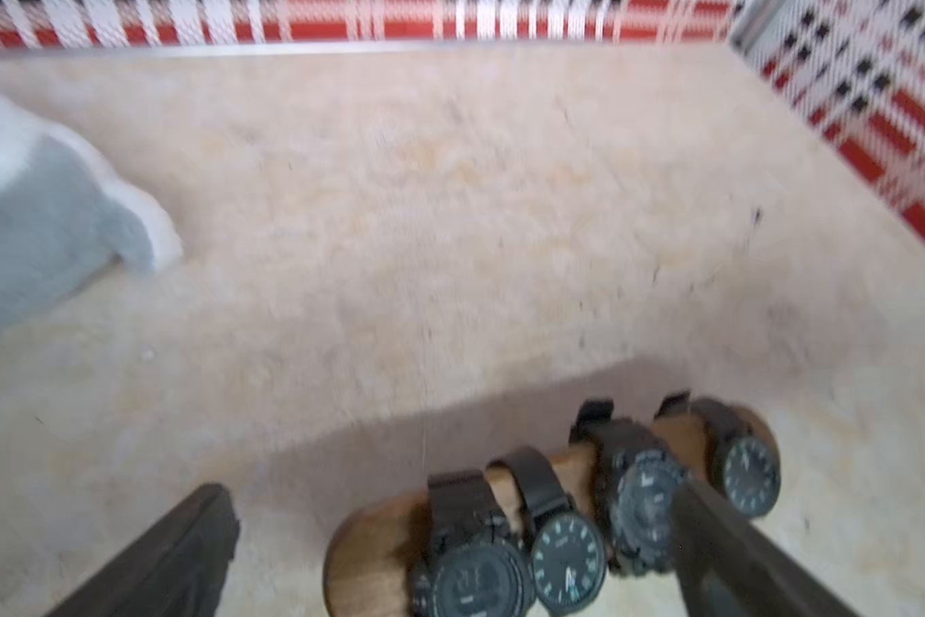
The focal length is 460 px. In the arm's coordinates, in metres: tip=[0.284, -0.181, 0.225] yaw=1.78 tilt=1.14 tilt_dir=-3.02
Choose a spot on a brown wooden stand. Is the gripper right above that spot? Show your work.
Brown wooden stand: at (379, 541)
Spot straight below the gripper: (392, 568)
Gap right in the picture ≈ -0.006 m
Gap up in the picture ≈ 0.009 m
Picture right, in the arm's axes = (cos(yaw), sin(yaw)) = (cos(1.78), sin(1.78)) = (-0.208, 0.978)
Picture up, in the arm's axes = (-sin(yaw), cos(yaw)) = (-0.978, -0.208)
Move = gap right × picture right + gap up × picture up = -0.006 × (-0.208, 0.978) + 0.009 × (-0.978, -0.208) = (-0.008, -0.008) m
New position = tip + move = (0.284, -0.181) + (-0.008, -0.008) = (0.276, -0.189) m
Length of the move = √((-0.008)² + (-0.008)²) = 0.011 m
Lined up (within 0.02 m)? 0.011 < 0.02, so yes
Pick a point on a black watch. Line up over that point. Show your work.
Black watch: at (470, 584)
Spot straight below the gripper: (392, 568)
Gap right in the picture ≈ 0.031 m
Gap up in the picture ≈ -0.005 m
Picture right, in the arm's axes = (cos(yaw), sin(yaw)) = (cos(1.78), sin(1.78)) = (-0.208, 0.978)
Picture up, in the arm's axes = (-sin(yaw), cos(yaw)) = (-0.978, -0.208)
Move = gap right × picture right + gap up × picture up = 0.031 × (-0.208, 0.978) + (-0.005) × (-0.978, -0.208) = (-0.002, 0.031) m
New position = tip + move = (0.284, -0.181) + (-0.002, 0.031) = (0.282, -0.150) m
Length of the move = √((-0.002)² + 0.031²) = 0.031 m
Lined up to begin with (within 0.02 m)? 0.031 ≥ 0.02, so no
